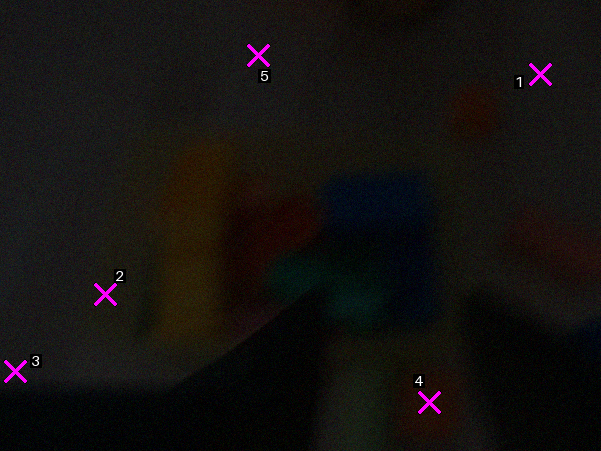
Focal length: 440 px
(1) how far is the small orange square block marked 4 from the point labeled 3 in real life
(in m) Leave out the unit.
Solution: 0.227
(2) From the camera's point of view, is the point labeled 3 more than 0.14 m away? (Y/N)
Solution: Y.
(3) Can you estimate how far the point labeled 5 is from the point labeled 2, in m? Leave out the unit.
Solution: 0.246
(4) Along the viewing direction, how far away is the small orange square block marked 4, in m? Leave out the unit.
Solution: 0.222
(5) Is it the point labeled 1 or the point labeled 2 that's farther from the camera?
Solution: point labeled 1
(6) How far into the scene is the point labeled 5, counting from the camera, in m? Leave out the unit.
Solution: 0.383
